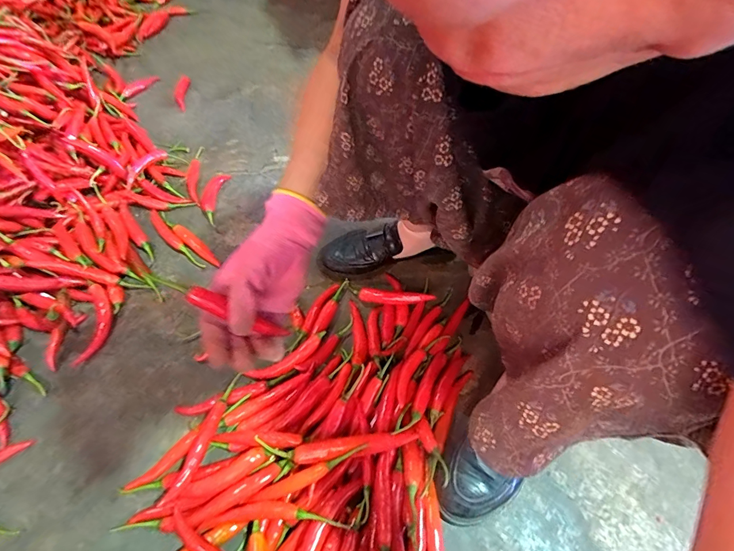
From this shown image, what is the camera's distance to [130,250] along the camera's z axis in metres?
0.661

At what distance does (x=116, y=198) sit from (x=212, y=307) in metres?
0.509

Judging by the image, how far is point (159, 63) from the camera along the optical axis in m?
1.020

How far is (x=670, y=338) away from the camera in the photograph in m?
0.155

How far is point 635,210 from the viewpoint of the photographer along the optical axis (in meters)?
0.160

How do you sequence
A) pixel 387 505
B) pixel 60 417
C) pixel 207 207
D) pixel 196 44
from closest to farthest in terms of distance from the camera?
pixel 387 505 → pixel 60 417 → pixel 207 207 → pixel 196 44

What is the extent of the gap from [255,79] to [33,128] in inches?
19.29

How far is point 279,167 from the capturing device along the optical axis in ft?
2.677

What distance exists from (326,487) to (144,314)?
0.383 meters

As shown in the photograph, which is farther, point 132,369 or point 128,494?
point 132,369

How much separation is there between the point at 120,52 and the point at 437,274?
0.984 m

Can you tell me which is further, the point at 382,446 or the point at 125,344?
the point at 125,344

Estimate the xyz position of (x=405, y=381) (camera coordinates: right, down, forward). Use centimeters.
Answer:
(5.3, 14.5, 54.4)

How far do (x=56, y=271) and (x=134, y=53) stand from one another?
70.8 cm

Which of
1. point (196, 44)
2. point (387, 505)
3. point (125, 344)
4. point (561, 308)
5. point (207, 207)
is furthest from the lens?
point (196, 44)

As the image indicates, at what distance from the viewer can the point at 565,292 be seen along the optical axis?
7.07 inches

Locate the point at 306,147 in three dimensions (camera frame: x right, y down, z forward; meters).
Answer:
(-0.063, -0.134, 0.416)

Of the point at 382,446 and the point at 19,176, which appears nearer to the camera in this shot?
the point at 382,446

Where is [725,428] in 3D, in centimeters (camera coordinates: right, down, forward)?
(13.5, 5.7, 14.8)

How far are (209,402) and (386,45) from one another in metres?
0.476

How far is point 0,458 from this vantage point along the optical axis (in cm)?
49.5

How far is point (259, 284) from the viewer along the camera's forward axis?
0.363 m

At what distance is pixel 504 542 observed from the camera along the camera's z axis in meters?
0.481
